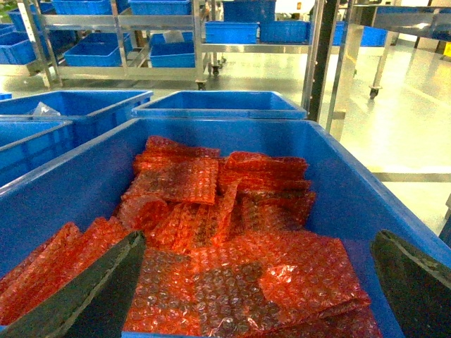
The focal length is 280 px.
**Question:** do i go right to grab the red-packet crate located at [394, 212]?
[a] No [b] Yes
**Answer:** [b]

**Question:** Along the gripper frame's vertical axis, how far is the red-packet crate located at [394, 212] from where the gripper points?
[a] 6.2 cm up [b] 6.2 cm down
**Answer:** [b]

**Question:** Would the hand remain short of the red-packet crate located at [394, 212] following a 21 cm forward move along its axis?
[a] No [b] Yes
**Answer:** [a]

